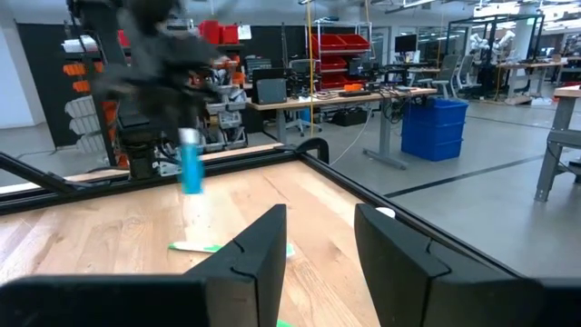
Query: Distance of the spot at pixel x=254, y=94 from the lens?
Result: 2.325 m.
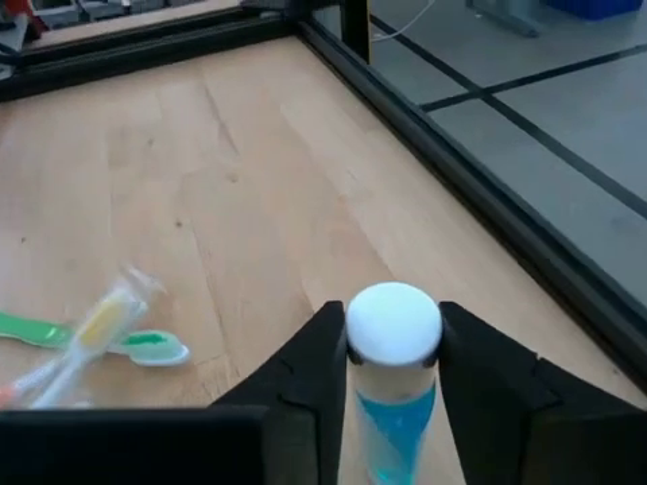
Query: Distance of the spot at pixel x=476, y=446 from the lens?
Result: 0.076 m.
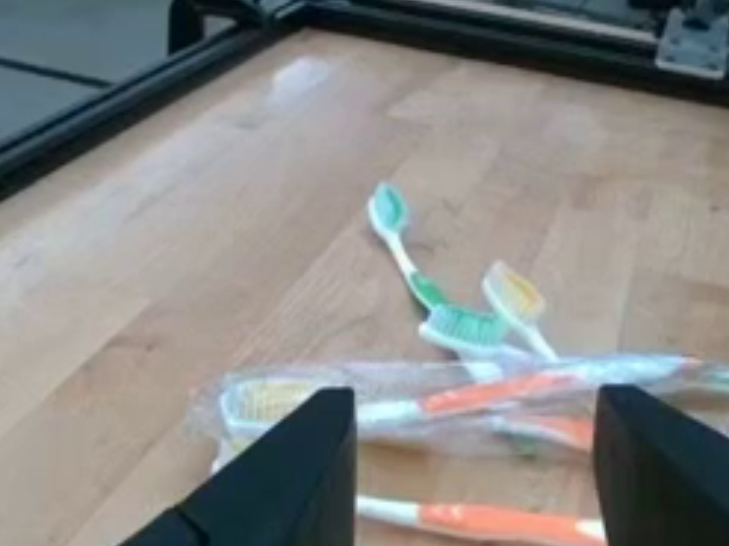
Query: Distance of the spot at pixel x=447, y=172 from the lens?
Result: 0.550 m.
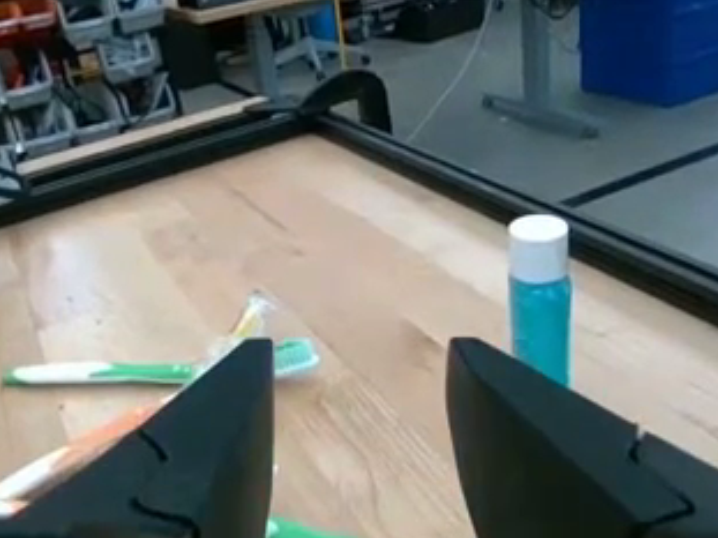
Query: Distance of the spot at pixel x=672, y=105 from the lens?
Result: 3.165 m.
